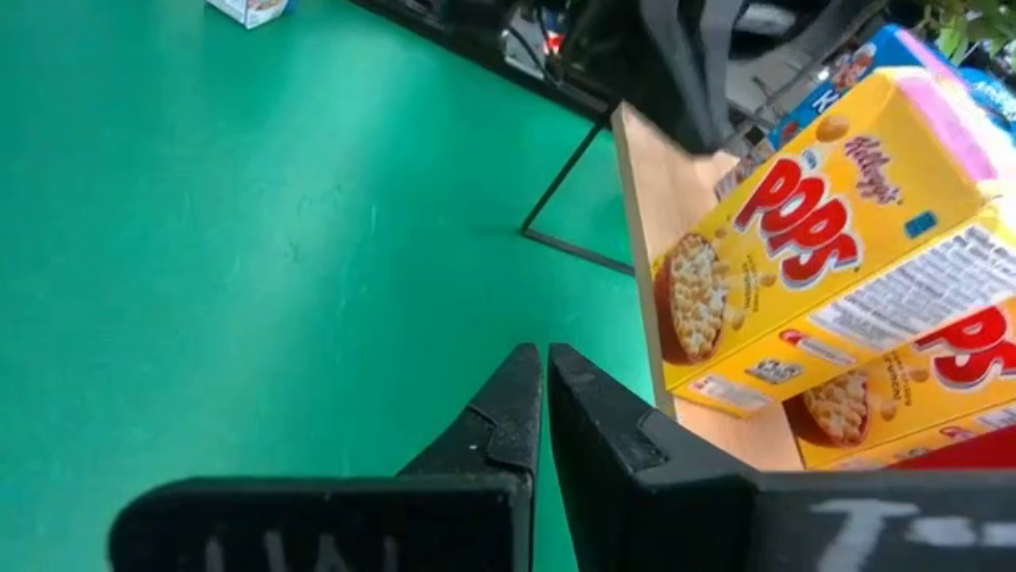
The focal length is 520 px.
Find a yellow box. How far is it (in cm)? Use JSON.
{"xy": [848, 253], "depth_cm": 15.1}
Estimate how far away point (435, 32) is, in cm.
56.4
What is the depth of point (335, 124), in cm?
42.8
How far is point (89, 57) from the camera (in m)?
0.357
